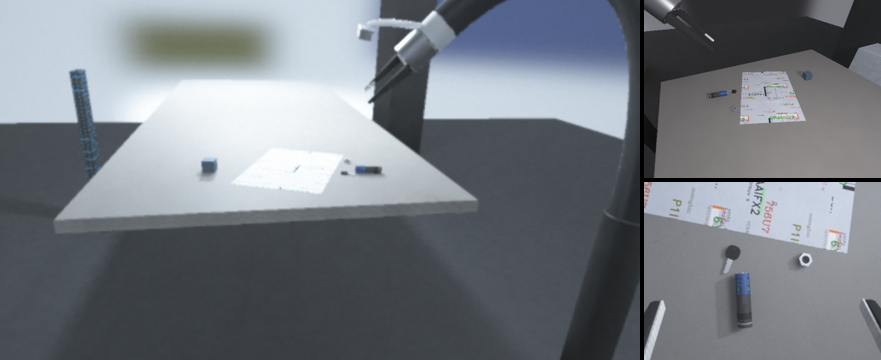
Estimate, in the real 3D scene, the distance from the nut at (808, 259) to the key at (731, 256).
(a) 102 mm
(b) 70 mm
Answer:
a
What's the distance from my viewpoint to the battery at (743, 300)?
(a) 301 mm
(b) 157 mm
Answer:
a
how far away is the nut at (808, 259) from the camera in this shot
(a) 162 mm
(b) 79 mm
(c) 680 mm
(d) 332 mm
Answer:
d
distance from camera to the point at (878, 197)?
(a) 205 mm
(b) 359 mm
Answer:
b
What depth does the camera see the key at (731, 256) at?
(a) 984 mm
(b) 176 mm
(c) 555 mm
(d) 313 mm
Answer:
d
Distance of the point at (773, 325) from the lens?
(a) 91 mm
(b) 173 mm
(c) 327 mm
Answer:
c
